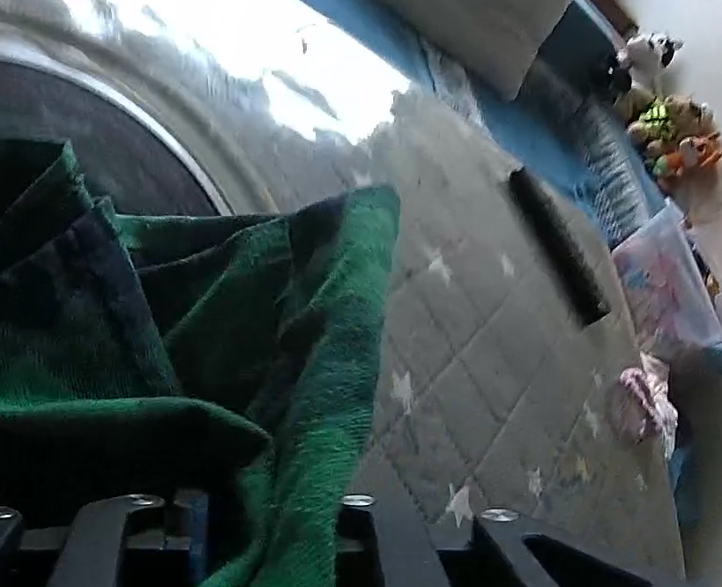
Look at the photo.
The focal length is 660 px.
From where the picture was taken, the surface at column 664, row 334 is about 4.9 feet away.
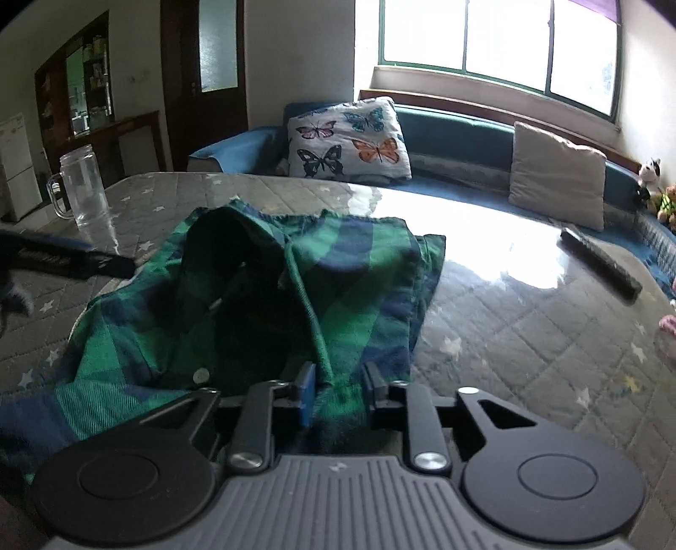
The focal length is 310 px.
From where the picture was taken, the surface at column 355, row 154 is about 4.7 feet away.
